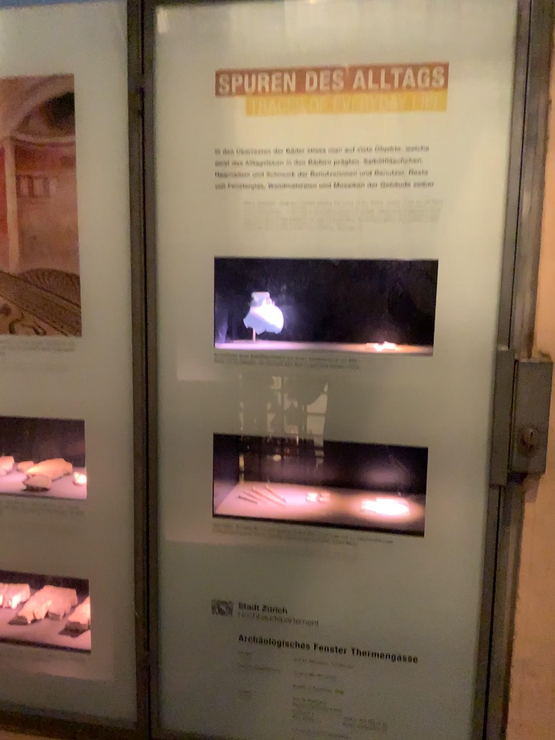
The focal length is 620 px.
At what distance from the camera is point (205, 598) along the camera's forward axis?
111 centimetres

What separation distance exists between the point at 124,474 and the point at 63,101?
0.66m

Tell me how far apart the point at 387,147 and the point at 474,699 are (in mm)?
914

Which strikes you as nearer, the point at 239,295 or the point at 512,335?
the point at 512,335

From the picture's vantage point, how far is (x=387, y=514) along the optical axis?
1102mm

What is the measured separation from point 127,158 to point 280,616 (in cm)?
83

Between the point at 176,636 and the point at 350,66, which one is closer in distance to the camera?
the point at 350,66

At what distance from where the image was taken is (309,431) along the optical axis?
1.03 m

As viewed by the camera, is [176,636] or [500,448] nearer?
[500,448]

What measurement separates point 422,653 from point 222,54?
1.04m

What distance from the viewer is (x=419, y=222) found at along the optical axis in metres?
0.96

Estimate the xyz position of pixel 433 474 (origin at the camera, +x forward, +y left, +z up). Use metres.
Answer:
(1.01, -0.26, -0.18)

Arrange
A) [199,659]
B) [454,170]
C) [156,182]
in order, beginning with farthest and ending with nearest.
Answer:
[199,659] → [156,182] → [454,170]

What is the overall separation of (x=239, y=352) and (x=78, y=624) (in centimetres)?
64

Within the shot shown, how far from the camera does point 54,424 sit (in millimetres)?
1338

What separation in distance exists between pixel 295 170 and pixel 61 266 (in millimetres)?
445

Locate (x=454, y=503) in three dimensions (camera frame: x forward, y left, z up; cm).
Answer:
(101, -29, -23)

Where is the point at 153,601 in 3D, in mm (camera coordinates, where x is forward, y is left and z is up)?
(1118, 223, -434)

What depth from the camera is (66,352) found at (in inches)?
43.7

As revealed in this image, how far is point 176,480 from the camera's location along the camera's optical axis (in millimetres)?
1090

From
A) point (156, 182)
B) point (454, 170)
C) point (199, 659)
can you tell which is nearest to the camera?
point (454, 170)

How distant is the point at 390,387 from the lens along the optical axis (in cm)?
100

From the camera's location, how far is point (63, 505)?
1.15m
